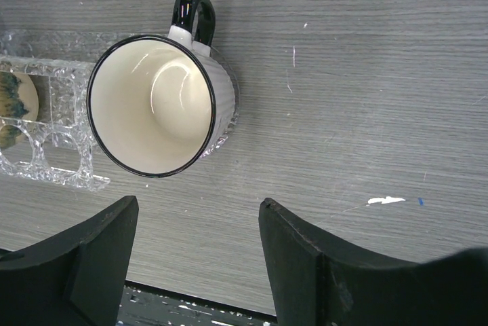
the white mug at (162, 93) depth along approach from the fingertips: 14cm.
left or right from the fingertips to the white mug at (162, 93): Left.
